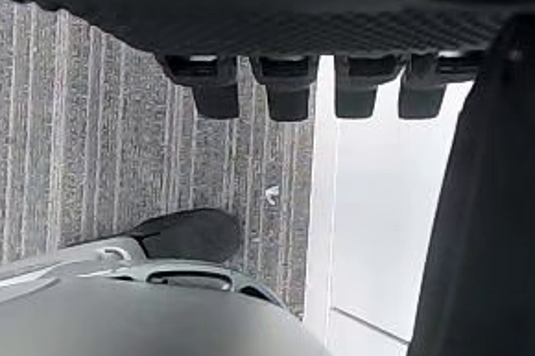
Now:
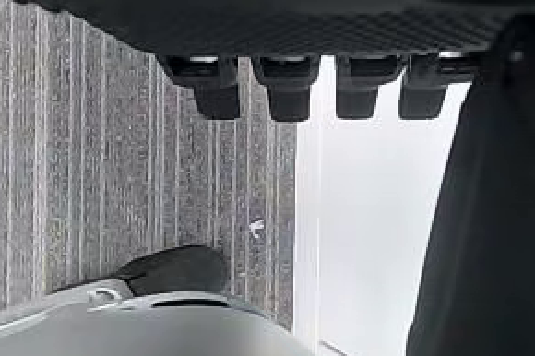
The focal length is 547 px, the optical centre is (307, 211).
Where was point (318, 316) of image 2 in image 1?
[330, 286]
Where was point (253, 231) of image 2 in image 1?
[269, 197]
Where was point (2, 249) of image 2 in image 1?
[18, 203]
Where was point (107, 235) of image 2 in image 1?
[122, 193]
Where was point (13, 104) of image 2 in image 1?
[34, 57]
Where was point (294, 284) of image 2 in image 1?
[307, 253]
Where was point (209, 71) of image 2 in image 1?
on the gripper
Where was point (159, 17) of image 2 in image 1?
on the gripper
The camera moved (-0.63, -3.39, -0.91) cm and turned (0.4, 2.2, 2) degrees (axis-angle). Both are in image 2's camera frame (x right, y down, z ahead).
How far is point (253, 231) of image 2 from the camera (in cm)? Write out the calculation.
Match in image 1: (269, 197)
Lens distortion: small
With the camera's turn undone = (269, 197) rotated by (-0.4, -2.2, -2) degrees = (247, 202)
Parallax in y = 202 - 231 = -29 px
Pixels from centre = 202 - 211 = -9 px
Depth = (focal length * move down - pixels from centre * move ahead) / parallax = (547 * (-3.39) - (-9) * (-0.91)) / (-29) = (-1854.33 - 8.19) / (-29) = -1862.52 / (-29) = 64.2 cm
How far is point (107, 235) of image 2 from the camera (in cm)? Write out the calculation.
Match in image 1: (122, 193)
Lens distortion: small
With the camera's turn undone = (122, 193) rotated by (-0.4, -2.2, -2) degrees = (98, 204)
Parallax in y = 204 - 235 = -31 px
Pixels from centre = 204 - 211 = -7 px
Depth = (focal length * move down - pixels from centre * move ahead) / parallax = (547 * (-3.39) - (-7) * (-0.91)) / (-31) = (-1854.33 - 6.37) / (-31) = -1860.7 / (-31) = 60.0 cm
